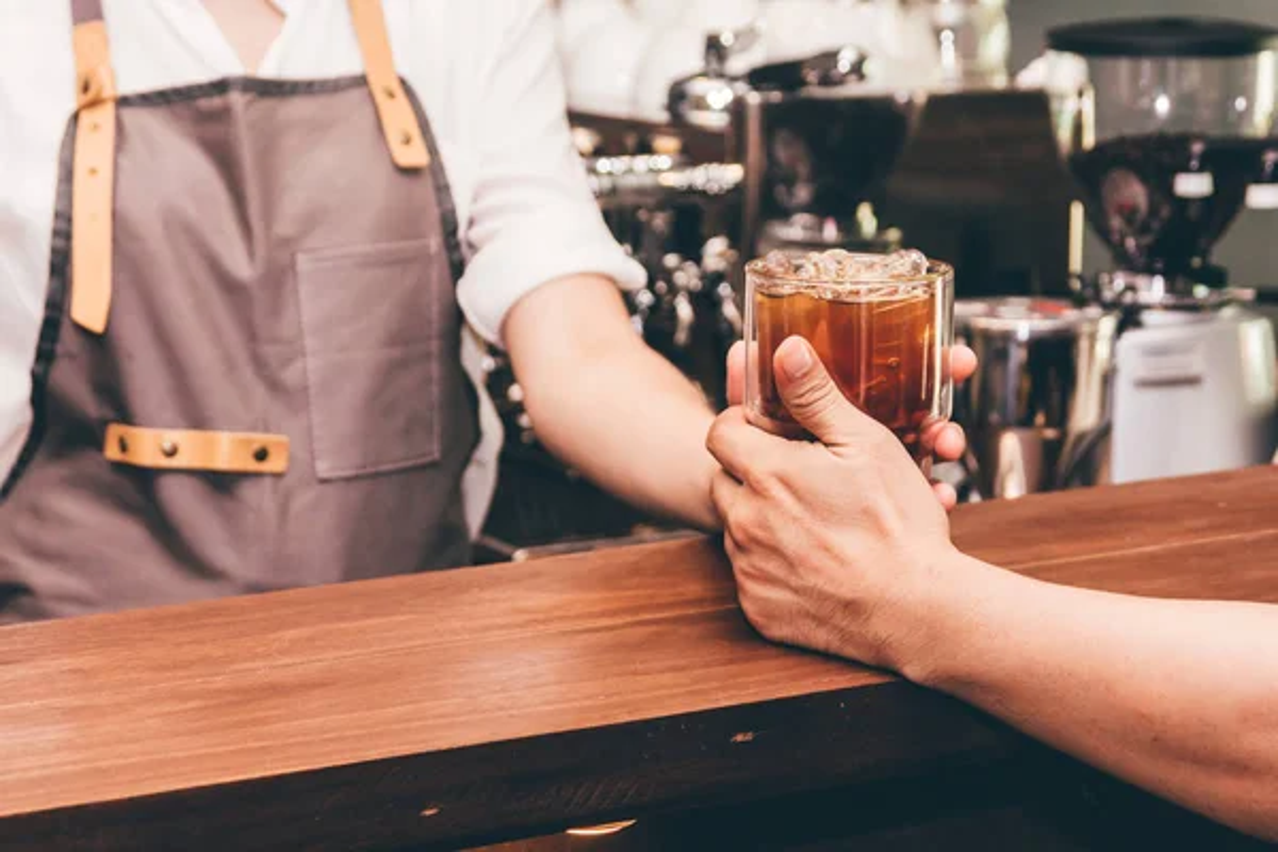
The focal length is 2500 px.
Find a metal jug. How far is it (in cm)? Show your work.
Location: (1036, 395)
Opposite edges: (1034, 493), (1036, 301)
Apparent size = √((1036 - 1034)² + (493 - 301)²) = 192 px
Real size ≈ 13.2 cm
Distance = focal length × real size / apparent size = 2500 × 13.2 / 192 = 171.9 cm
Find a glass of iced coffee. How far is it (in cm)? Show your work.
Location: (857, 337)
Opposite edges: (746, 295), (953, 380)
Apparent size = √((953 - 746)² + (380 - 295)²) = 224 px
Real size ≈ 10.0 cm
Distance = focal length × real size / apparent size = 2500 × 10.0 / 224 = 111.6 cm
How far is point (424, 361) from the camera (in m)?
1.461
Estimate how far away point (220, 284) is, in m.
1.398
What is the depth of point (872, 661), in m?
1.081
